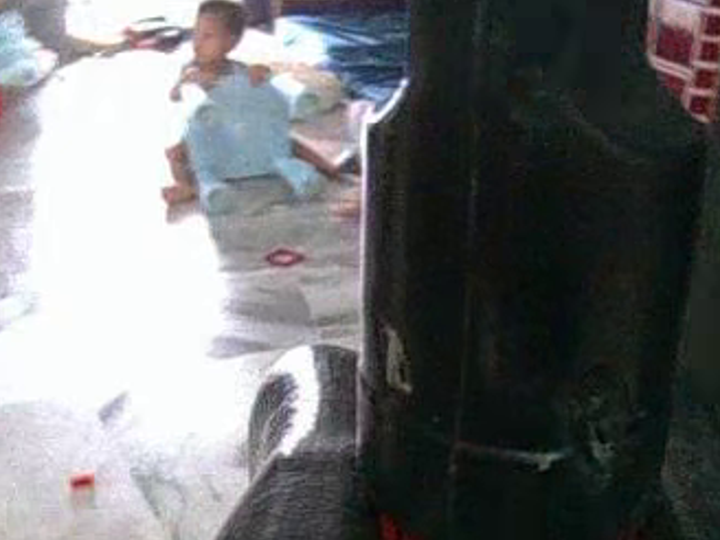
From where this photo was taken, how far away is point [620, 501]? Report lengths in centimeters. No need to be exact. 6 cm
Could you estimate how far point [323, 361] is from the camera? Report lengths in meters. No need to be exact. 0.10 m
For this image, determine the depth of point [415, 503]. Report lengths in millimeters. 63 mm
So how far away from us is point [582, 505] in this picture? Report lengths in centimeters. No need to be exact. 6 cm
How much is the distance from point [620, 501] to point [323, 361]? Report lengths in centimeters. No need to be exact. 4 cm
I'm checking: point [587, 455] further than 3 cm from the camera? yes
